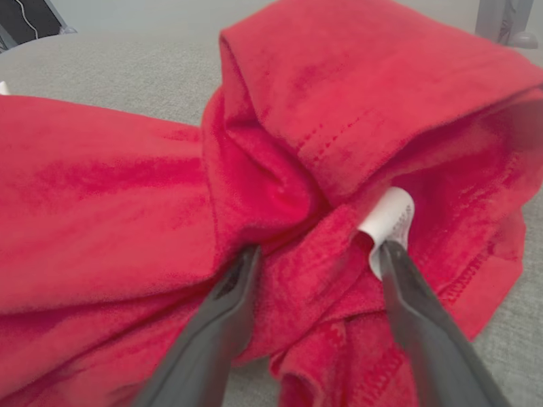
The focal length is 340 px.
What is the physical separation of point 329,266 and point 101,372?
0.08m

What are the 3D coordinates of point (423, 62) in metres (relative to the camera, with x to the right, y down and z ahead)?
(0.041, -0.039, 0.089)

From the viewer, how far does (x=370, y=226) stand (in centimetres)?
9.1

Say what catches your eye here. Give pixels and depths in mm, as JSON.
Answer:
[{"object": "red garment", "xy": [359, 86], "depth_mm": 88}, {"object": "white label", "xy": [389, 219], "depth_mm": 93}]

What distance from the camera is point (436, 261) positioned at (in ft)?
0.33

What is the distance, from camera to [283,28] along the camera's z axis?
0.09m

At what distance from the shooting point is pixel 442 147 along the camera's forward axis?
9.4 centimetres

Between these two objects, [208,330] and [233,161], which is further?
[233,161]

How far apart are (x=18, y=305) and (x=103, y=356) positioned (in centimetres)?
3.1

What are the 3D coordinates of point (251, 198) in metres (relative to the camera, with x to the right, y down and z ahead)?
(-0.006, -0.001, 0.097)

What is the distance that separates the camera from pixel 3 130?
18.9 centimetres

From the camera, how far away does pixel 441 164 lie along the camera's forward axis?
9.9 centimetres

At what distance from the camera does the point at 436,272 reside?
9.7 centimetres

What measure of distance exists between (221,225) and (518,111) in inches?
3.68

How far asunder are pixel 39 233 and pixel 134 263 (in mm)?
64

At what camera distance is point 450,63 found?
89mm

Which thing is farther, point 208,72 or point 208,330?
point 208,72

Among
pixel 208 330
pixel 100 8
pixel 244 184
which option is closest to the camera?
pixel 208 330
